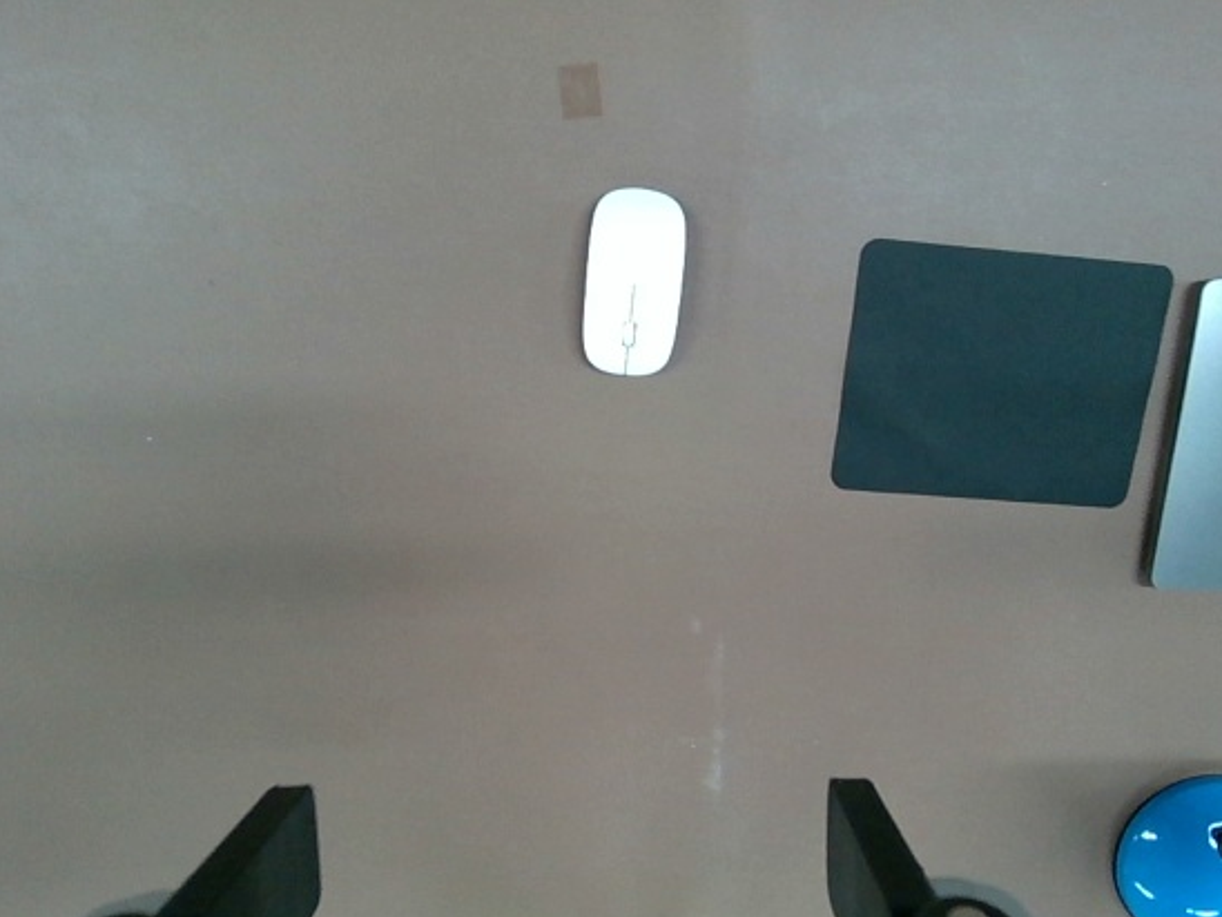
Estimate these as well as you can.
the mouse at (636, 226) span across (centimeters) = 6
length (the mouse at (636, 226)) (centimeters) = 11
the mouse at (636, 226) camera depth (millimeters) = 520
